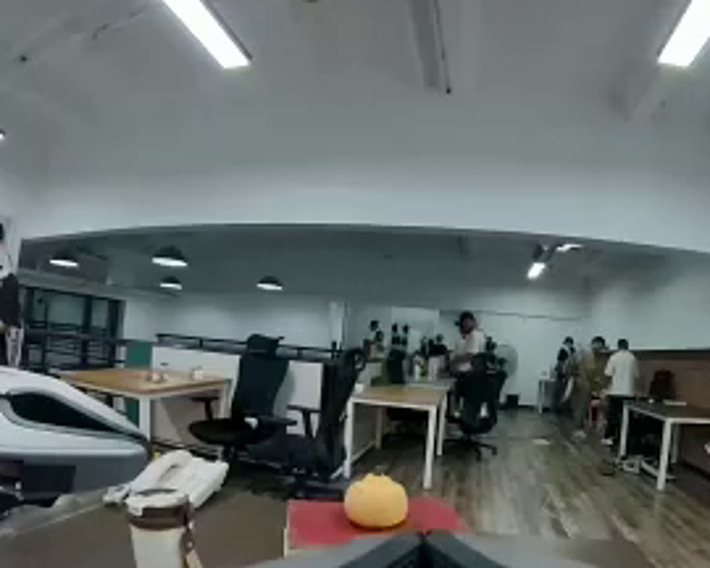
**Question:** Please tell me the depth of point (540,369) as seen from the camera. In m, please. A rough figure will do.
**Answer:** The depth is 5.26 m.

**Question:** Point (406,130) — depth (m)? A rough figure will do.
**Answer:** Depth: 3.28 m.

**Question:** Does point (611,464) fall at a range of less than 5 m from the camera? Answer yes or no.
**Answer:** yes

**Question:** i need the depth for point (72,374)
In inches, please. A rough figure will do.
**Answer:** Approximately 112 in.

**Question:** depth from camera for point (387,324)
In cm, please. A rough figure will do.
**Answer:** Estimated at 558 cm.

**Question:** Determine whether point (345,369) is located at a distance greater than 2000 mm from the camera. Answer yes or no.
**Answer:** yes

